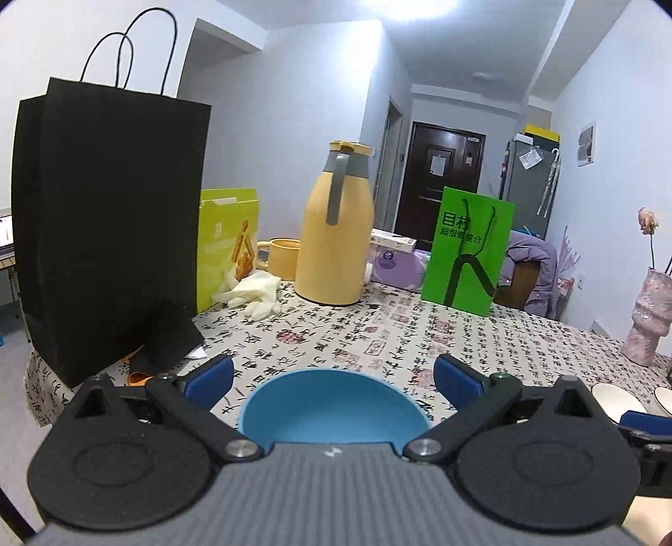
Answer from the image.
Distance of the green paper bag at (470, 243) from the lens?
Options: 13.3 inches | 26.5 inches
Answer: 26.5 inches
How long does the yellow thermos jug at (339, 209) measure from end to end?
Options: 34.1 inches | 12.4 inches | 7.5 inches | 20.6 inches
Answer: 12.4 inches
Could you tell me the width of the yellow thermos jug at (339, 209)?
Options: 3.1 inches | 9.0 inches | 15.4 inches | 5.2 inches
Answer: 5.2 inches
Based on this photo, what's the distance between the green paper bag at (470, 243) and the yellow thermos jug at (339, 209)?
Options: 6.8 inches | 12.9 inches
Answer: 12.9 inches
